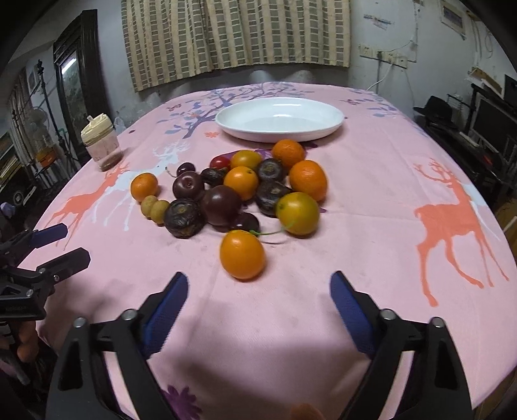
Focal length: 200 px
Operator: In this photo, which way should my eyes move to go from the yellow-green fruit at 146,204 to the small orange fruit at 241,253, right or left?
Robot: Right
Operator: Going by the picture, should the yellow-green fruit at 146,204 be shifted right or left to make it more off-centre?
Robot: Left
